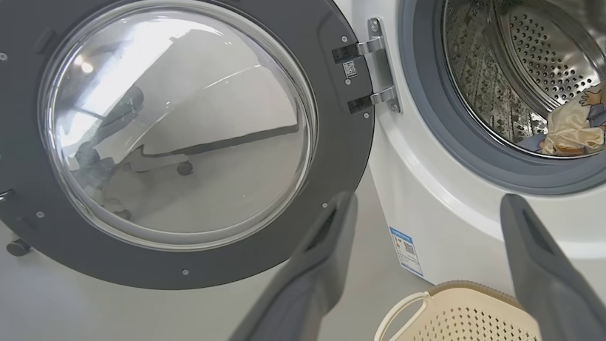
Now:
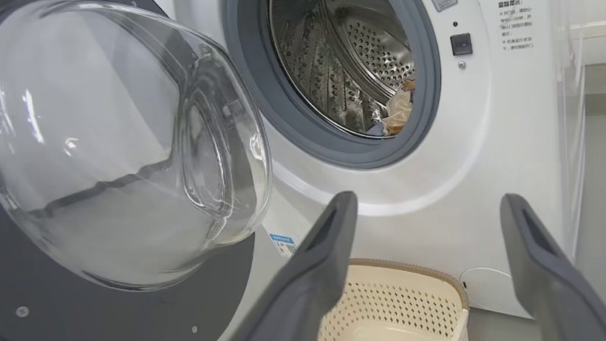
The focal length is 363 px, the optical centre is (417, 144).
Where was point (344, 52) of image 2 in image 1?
[500, 45]
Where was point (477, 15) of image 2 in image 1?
out of view
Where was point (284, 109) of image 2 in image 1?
[439, 104]
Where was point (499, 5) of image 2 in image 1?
out of view
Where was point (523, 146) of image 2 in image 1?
out of view
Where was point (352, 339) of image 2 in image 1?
out of view
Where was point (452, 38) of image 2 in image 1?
out of view
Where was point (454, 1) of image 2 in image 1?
out of view
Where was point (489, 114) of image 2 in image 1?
out of view
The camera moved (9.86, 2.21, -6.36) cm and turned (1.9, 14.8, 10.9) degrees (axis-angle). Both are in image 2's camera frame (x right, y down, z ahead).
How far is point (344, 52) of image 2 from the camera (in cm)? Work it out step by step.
In image 1: (500, 45)
Lens distortion: small
With the camera's turn undone = (500, 45) rotated by (-1.9, -14.8, -10.9) degrees = (387, 55)
Shift in x = 387 - 344 = 43 px
Pixels from centre = 387 - 417 = -30 px
Depth = (focal length * move right - pixels from centre * move ahead) / shift = (363 * 9.86 - (-30) * (-6.36)) / 43 = (3579.18 - 190.8) / 43 = 3388.38 / 43 = 78.8 cm
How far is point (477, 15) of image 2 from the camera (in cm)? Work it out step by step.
In image 1: out of view, so can't triangulate
Depth by eye ≈ 35.1 cm
